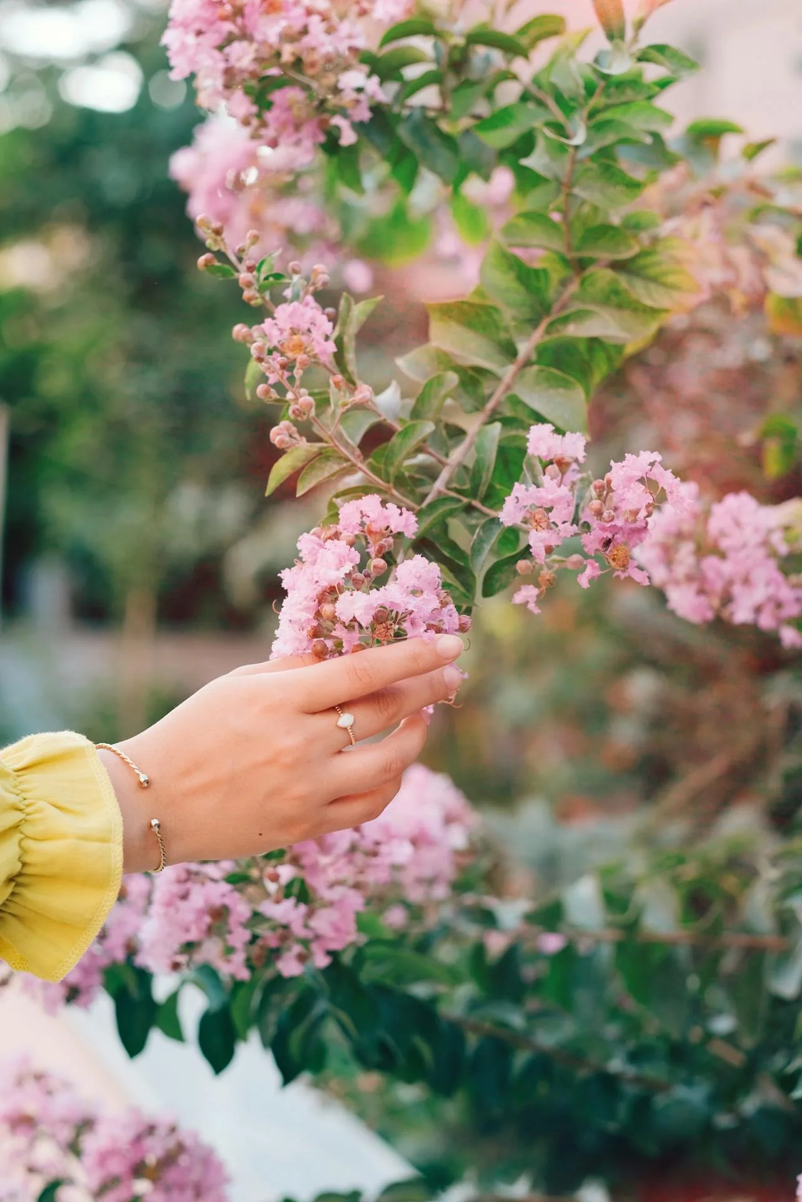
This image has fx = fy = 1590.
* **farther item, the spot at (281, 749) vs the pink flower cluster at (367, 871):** pink flower cluster at (367, 871)
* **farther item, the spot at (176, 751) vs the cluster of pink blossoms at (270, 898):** cluster of pink blossoms at (270, 898)
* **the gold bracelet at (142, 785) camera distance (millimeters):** 701
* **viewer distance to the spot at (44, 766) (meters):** 0.708
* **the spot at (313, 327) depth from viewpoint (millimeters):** 736
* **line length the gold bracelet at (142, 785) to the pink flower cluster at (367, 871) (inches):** 7.9
